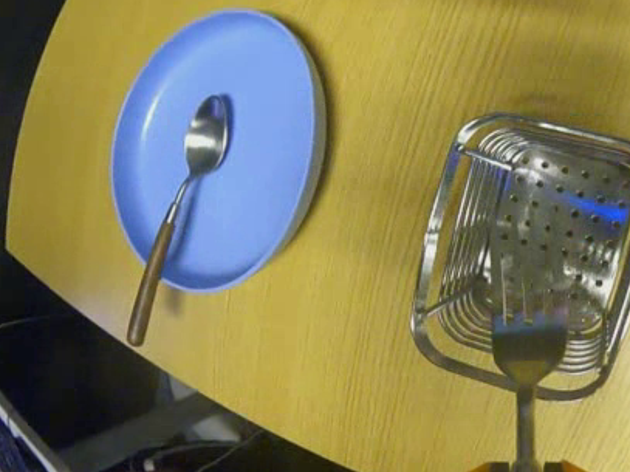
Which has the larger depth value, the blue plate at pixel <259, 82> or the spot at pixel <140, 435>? spot at pixel <140, 435>
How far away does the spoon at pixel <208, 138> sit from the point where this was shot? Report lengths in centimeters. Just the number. 36.0
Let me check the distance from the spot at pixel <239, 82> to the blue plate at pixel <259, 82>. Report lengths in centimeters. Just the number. 2.1
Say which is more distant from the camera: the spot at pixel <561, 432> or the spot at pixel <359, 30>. spot at pixel <359, 30>
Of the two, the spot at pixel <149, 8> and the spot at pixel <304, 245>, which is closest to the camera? spot at pixel <304, 245>
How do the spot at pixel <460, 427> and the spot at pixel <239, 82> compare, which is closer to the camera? spot at pixel <460, 427>
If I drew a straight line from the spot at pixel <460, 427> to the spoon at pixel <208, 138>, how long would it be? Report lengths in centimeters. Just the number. 27.9
